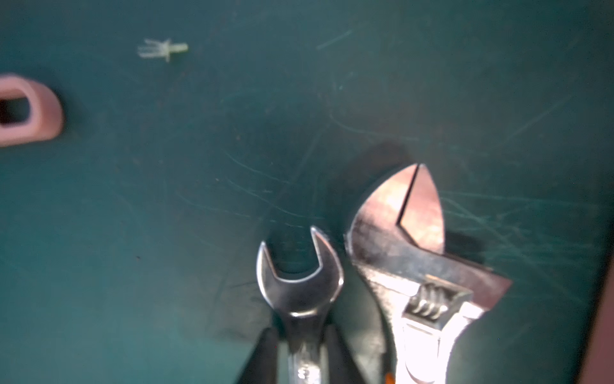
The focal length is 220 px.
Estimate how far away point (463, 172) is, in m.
0.076
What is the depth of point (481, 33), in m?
0.068
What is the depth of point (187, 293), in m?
0.099
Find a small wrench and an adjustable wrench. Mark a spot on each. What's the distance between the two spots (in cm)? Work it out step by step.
Small wrench: at (301, 299), depth: about 8.5 cm
Adjustable wrench: at (433, 291), depth: about 7.6 cm
Gap across the image: about 4.7 cm
Depth gap = 8.5 - 7.6 = 0.9 cm
Total distance = sqrt(gap across the image^2 + depth gap^2) = sqrt(4.7^2 + 0.9^2) = 4.8 cm
